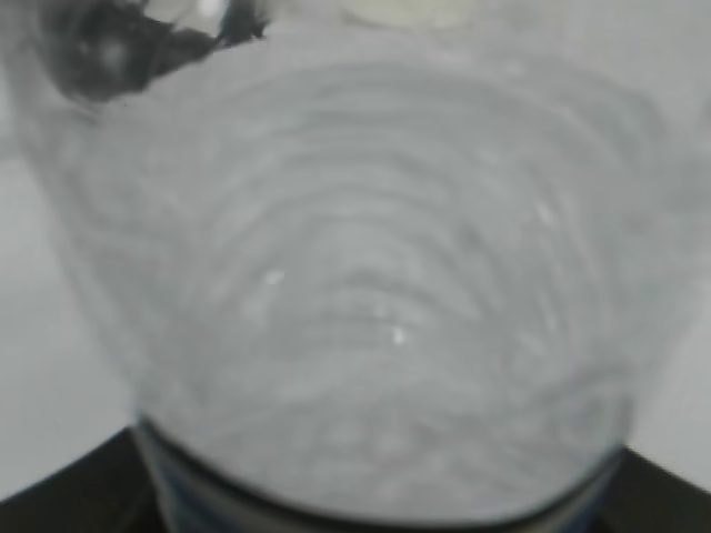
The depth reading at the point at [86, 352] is 28.4 cm.
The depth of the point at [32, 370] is 27.6 cm.
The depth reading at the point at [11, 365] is 27.9 cm.
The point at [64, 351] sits 28.5 cm from the camera.
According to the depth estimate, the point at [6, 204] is 40.0 cm from the camera.
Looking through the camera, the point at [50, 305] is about 31.4 cm away.
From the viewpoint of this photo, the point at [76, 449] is 23.9 cm away.
